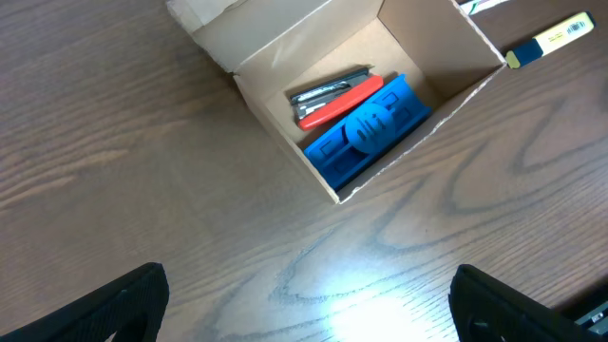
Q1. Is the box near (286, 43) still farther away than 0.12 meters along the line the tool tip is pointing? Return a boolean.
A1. true

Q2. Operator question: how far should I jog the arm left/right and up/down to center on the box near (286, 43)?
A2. 0.017 meters left and 0.055 meters up, roughly.

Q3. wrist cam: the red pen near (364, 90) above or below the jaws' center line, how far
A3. Approximately 0.005 meters up.

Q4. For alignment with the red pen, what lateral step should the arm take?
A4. It's 0.062 meters right.

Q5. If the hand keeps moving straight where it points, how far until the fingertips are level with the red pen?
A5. I'd say 0.266 meters.

